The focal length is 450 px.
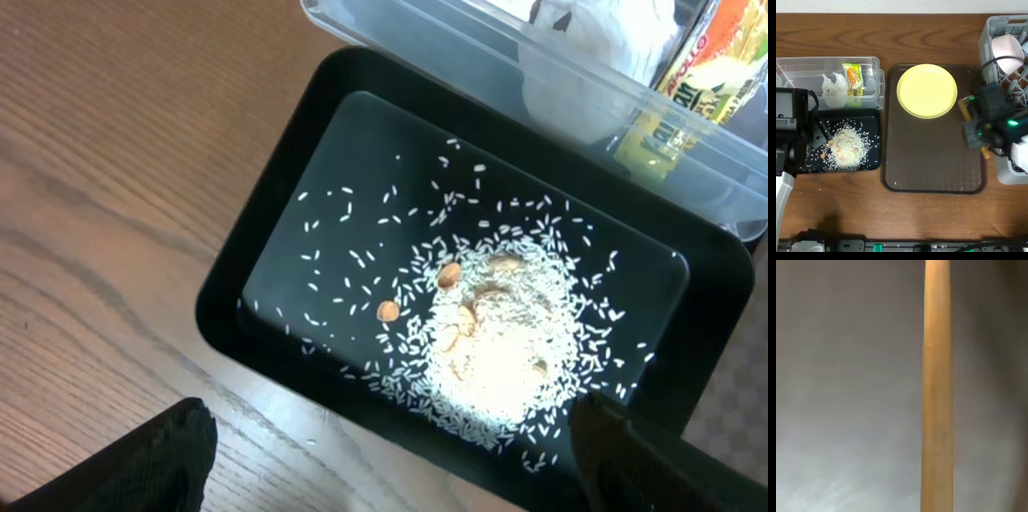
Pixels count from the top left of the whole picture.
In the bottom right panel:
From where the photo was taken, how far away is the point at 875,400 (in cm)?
19.7

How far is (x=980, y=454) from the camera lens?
19.5cm

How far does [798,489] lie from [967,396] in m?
0.086

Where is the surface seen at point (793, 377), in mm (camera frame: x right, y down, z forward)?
(-47, -4, 199)

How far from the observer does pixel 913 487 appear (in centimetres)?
19.8

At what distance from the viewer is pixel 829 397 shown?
7.81 inches

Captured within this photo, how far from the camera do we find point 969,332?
193 mm

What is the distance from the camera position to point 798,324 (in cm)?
19.7

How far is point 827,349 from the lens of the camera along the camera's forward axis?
0.197m

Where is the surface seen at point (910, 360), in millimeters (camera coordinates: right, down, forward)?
(4, -11, 195)

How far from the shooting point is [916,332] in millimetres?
195

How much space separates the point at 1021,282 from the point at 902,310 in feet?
0.170

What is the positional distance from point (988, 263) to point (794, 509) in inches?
5.40

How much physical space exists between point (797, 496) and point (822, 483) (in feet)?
0.042
